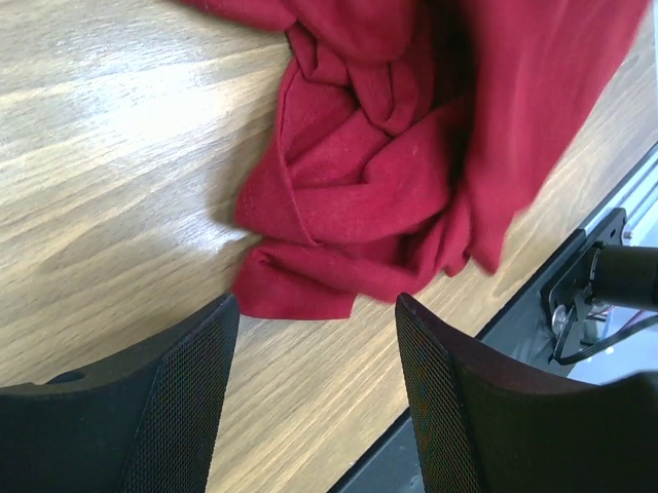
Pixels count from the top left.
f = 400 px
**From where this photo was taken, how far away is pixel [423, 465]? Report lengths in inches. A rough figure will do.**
4 inches

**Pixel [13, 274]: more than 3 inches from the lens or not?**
yep

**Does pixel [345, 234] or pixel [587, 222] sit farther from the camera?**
pixel [587, 222]

